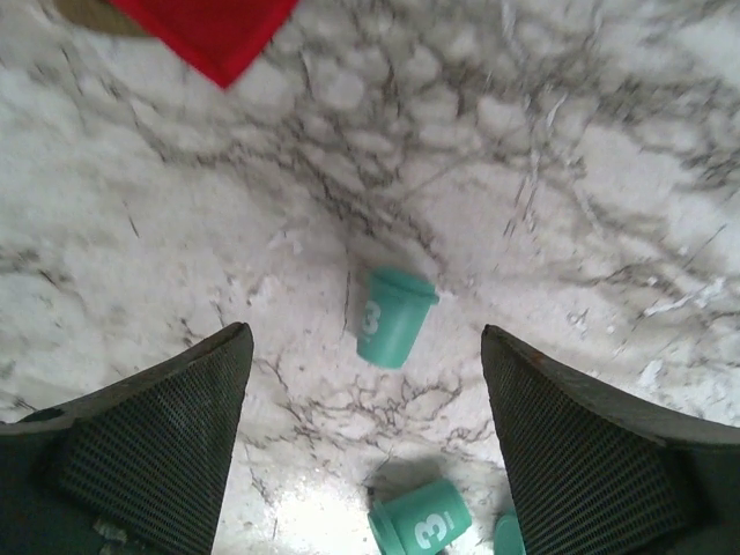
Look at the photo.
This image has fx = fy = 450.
The single teal capsule won't move. To reach it, does the red cloth @ <208, 29> go up or down in the image? Return JSON. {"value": "down"}
Direction check: does moving the single teal capsule to the red cloth @ <208, 29> mean going left or right in the image? Return JSON. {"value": "left"}
Does the single teal capsule measure under 0.6 inches across? Return JSON. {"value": false}
